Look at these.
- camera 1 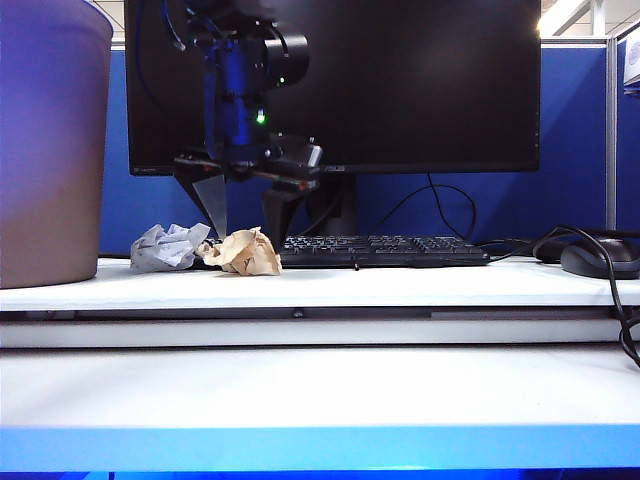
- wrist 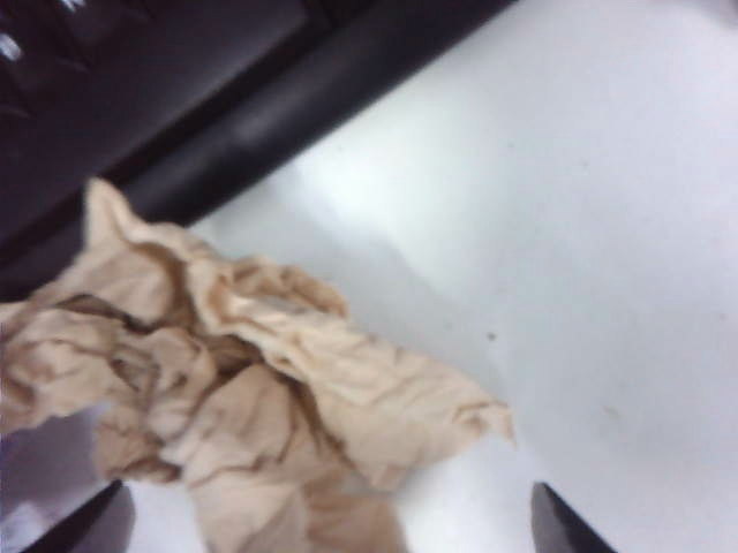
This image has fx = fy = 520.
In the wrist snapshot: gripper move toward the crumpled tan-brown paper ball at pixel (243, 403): 0.7 in left / 0.3 in up / 0.5 in forward.
